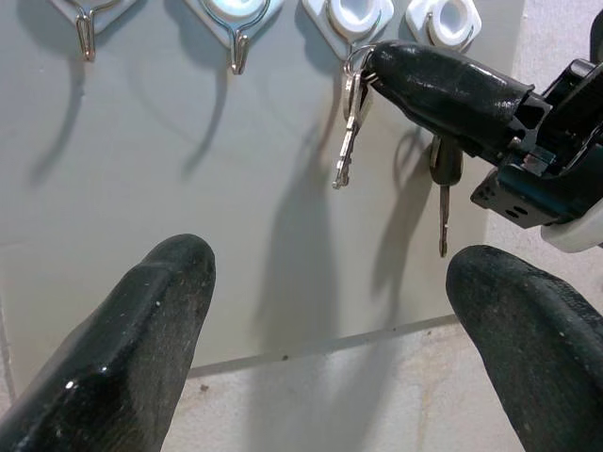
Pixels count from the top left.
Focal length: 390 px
Which is closest to the camera between point (551, 92) and point (404, 254)? Point (551, 92), by the look of it.
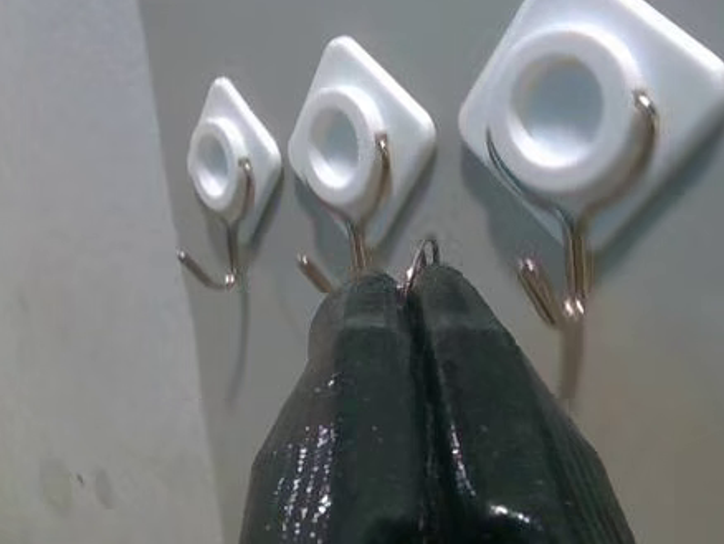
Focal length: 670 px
Which is closest to the camera between point (273, 60) and point (376, 60)? Point (376, 60), by the look of it.
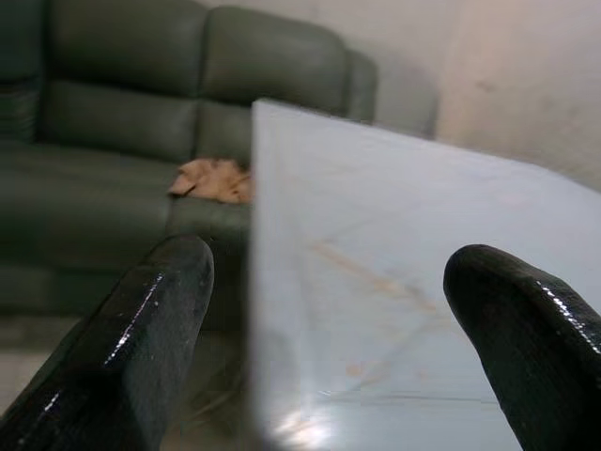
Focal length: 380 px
Which is closest to the camera between point (41, 298) and point (347, 438)? Point (347, 438), by the look of it.
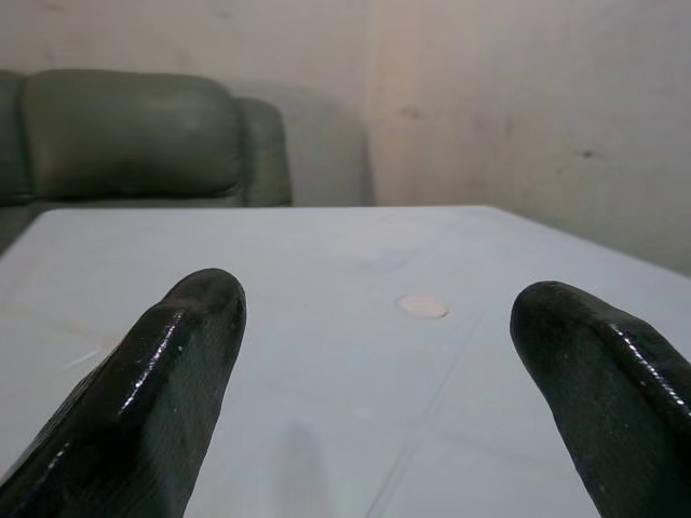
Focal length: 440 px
Which is closest to the camera between point (267, 449) and point (191, 474)? Point (191, 474), by the look of it.
